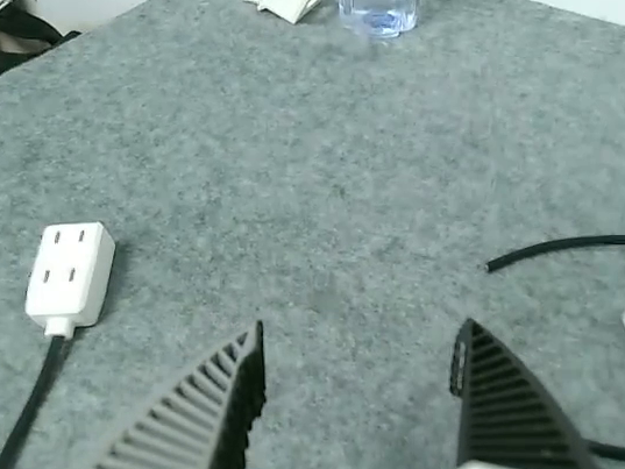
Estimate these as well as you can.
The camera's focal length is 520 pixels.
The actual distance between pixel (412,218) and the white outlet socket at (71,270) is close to 0.172 m.
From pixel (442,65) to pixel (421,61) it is 0.016 m.
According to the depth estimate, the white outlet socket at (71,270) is 0.245 m from the camera.
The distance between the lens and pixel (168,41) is 0.410 m.
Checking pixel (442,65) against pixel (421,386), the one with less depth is pixel (421,386).
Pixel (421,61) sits 0.383 m from the camera.
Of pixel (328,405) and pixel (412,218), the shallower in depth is pixel (328,405).
